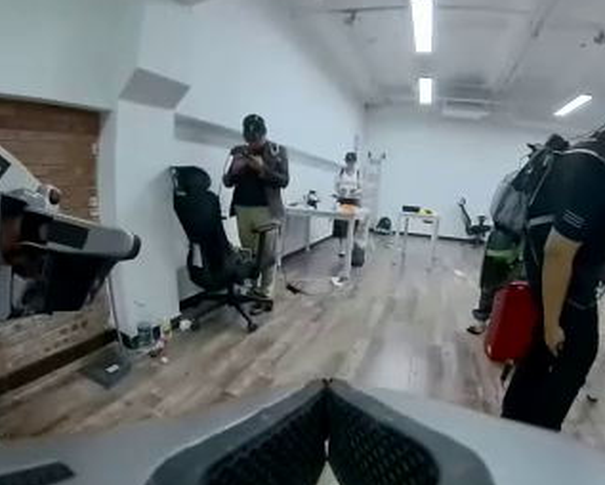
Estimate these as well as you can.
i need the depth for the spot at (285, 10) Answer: 2830mm
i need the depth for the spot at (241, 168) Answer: 2134mm
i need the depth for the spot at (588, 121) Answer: 3842mm
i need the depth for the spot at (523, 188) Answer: 910mm
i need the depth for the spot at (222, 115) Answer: 2314mm
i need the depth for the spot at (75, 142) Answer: 1362mm
